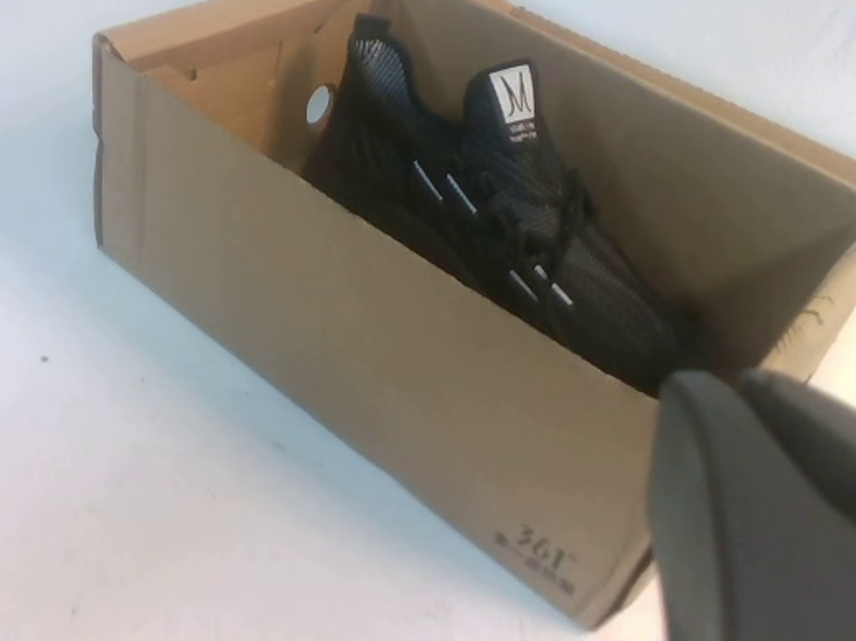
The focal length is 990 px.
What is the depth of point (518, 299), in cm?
48.7
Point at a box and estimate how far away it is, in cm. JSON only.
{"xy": [752, 224], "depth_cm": 51.2}
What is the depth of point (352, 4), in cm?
58.8
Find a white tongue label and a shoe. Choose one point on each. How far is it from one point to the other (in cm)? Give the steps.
White tongue label: at (512, 84), depth ~ 50.5 cm
Shoe: at (479, 195), depth ~ 50.3 cm
Difference across the image ~ 5.9 cm
Depth difference = 50.5 - 50.3 = 0.2 cm
Straight-line distance = sqrt(difference across the image**2 + depth difference**2) = sqrt(5.9**2 + 0.2**2) = 5.9 cm
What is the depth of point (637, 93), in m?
0.52
